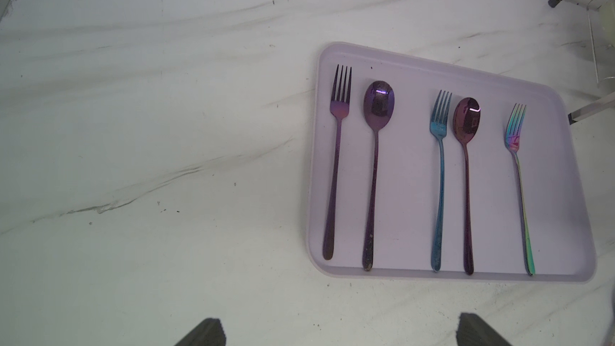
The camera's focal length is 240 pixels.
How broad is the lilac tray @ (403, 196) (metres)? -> 0.27
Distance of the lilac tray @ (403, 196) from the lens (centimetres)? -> 29
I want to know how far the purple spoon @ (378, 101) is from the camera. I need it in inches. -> 11
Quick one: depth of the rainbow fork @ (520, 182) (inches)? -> 13
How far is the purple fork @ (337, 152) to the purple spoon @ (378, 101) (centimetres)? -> 8
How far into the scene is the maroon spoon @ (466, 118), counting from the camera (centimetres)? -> 31
